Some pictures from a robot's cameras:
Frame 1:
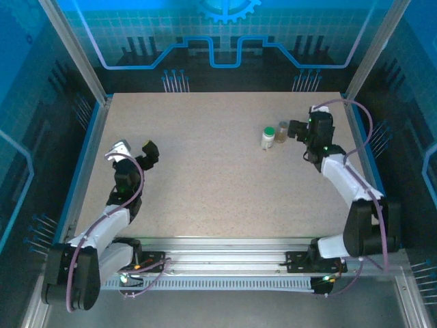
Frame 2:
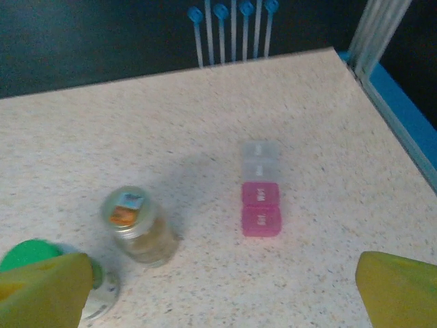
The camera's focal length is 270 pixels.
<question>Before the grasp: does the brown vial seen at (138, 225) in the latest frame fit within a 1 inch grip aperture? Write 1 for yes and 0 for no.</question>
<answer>0</answer>
